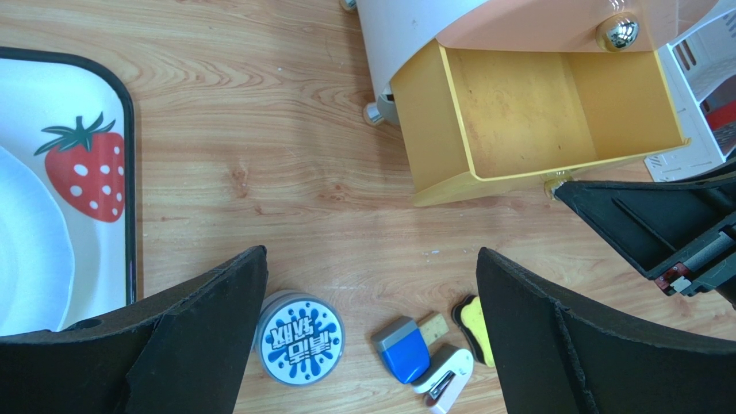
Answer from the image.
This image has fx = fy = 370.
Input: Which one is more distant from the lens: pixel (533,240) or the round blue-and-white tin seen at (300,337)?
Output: pixel (533,240)
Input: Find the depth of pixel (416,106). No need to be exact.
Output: roughly 256 millimeters
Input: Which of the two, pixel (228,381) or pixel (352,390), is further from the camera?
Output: pixel (352,390)
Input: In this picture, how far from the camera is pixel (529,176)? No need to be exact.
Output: roughly 250 millimeters
